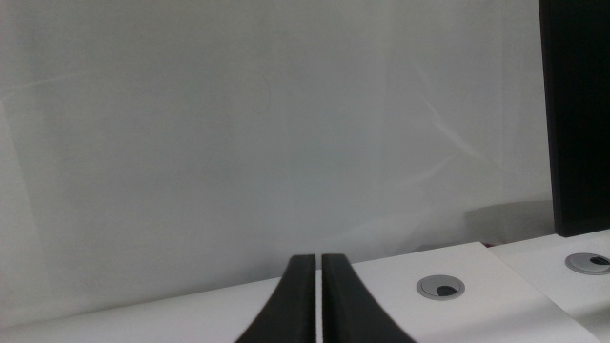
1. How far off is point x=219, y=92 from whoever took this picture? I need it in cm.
54.3
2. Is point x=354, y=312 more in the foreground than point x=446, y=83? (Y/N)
Y
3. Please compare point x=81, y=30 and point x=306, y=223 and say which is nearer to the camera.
point x=81, y=30
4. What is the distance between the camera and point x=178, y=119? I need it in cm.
54.4
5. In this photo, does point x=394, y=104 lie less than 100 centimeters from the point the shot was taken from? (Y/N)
Y
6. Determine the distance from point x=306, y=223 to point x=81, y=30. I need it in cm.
37.0
